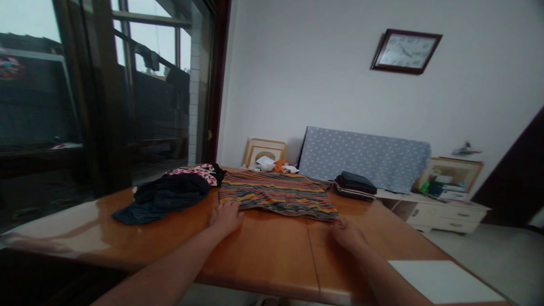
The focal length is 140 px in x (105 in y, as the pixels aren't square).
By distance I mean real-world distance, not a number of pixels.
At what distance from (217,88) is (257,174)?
3.934ft

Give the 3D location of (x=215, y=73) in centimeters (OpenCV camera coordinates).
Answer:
(-49.5, -93.4, 135.2)

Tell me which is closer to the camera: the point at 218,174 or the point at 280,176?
the point at 218,174

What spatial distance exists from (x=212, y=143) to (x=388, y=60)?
6.635 ft

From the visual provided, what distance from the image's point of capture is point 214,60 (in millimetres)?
1306

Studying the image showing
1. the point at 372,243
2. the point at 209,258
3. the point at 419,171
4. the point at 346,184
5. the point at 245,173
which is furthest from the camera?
the point at 419,171

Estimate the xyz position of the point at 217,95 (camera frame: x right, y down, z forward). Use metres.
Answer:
(-0.521, -0.735, 1.456)

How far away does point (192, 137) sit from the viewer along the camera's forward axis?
1624mm

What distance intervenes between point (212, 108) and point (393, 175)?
2.132m

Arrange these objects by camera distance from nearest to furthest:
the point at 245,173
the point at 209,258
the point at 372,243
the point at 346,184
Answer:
1. the point at 209,258
2. the point at 372,243
3. the point at 346,184
4. the point at 245,173

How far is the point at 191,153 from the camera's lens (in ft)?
5.611

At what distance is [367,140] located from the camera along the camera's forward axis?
1471 millimetres

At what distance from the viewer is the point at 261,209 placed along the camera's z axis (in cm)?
53.5

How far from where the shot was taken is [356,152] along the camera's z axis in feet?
4.924

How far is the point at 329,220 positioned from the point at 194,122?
1636mm

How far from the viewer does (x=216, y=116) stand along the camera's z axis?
1522mm

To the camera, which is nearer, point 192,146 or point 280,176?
point 280,176

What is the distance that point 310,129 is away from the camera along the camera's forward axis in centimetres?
143.6

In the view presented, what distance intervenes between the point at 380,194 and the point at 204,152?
6.737ft

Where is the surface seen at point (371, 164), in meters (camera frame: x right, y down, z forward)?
(1.089, 0.168, 1.545)

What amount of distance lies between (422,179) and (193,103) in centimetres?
289.7

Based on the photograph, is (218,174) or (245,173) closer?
(218,174)

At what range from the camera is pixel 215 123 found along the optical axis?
154.2 centimetres
